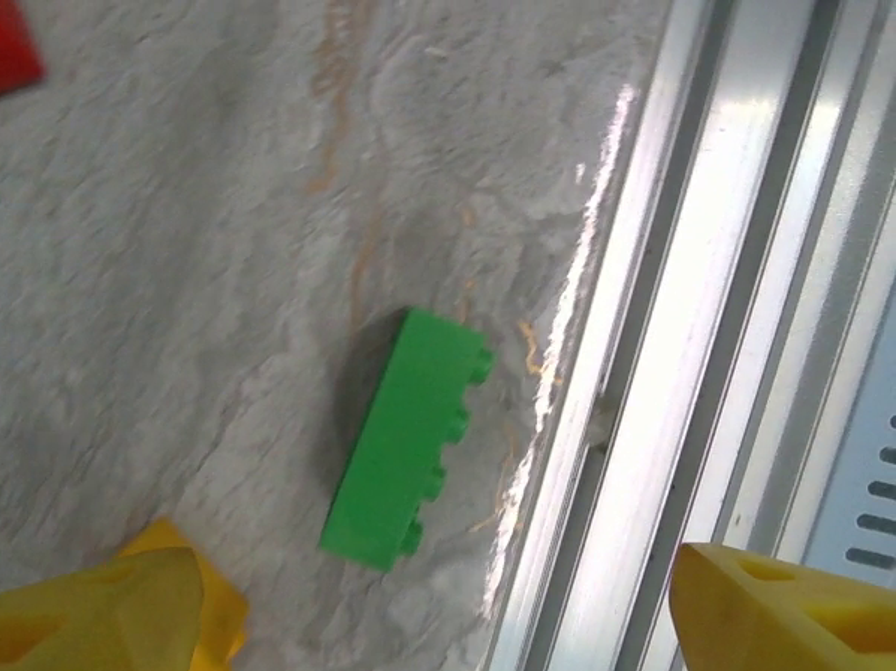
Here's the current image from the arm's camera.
1. Rotate the picture 90 degrees clockwise: which edge, bottom or top, is the rail at 672,372 now closer to?
bottom
2. Copying the photo's arrangement of the green brick at 406,437 and the rail at 672,372 onto a shelf, which side would the rail at 672,372 occupy, left or right?
right
